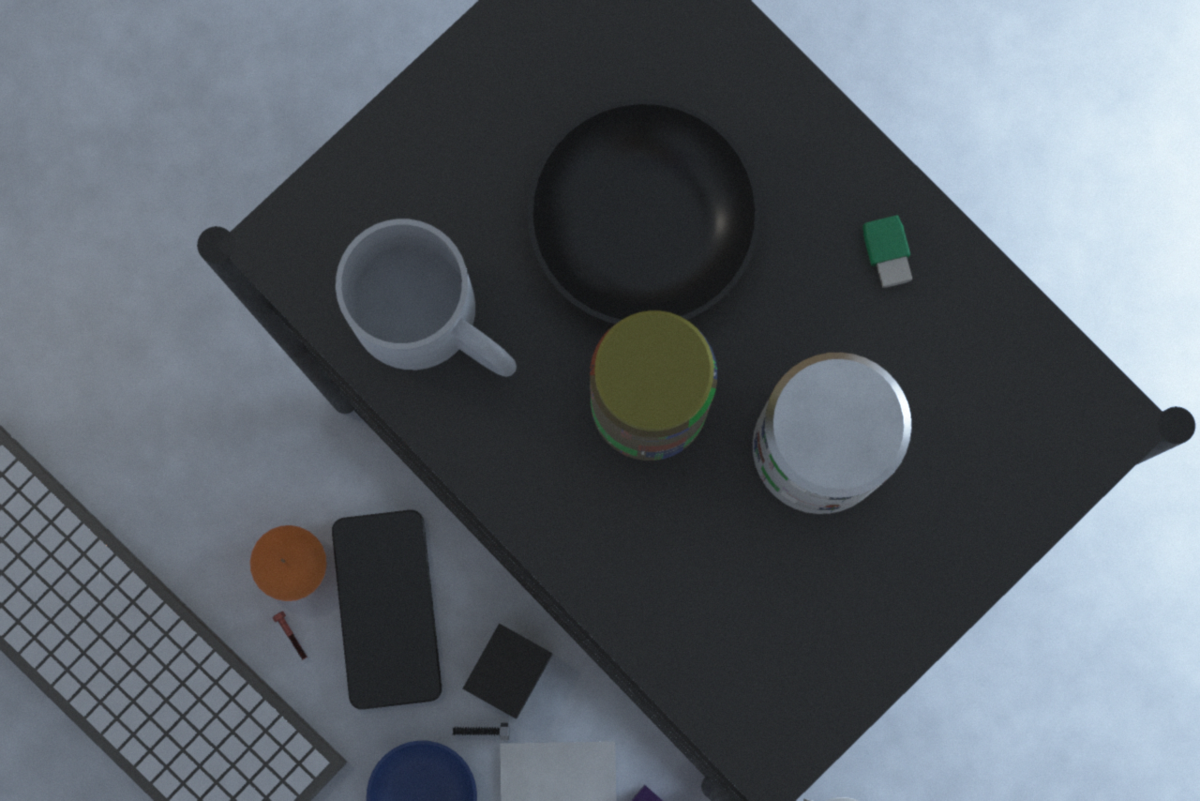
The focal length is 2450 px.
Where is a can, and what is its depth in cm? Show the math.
Pixel: (831, 432)
Opposite edges: (779, 382), (881, 484)
Span in pixels = sqrt((881 - 779)^2 + (484 - 382)^2) = 144 px
Physical span ≈ 7.3 cm
Distance from the camera = focal length * physical span / span in pixels = 2450 * 7.3 / 144 = 124.2 cm
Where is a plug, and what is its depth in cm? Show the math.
Pixel: (888, 249)
Opposite edges: (880, 220), (896, 284)
Span in pixels = sqrt((896 - 880)^2 + (284 - 220)^2) = 66 px
Physical span ≈ 3.7 cm
Distance from the camera = focal length * physical span / span in pixels = 2450 * 3.7 / 66 = 137.3 cm
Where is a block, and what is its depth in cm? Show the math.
Pixel: (507, 671)
Opposite edges: (489, 704), (526, 638)
Span in pixels = sqrt((526 - 489)^2 + (704 - 638)^2) = 76 px
Physical span ≈ 6.0 cm
Distance from the camera = focal length * physical span / span in pixels = 2450 * 6.0 / 76 = 193.4 cm
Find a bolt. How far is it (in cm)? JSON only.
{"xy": [289, 633], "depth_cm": 201.0}
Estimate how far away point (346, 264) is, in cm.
128.2
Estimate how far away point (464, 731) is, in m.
2.00
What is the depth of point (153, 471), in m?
2.04
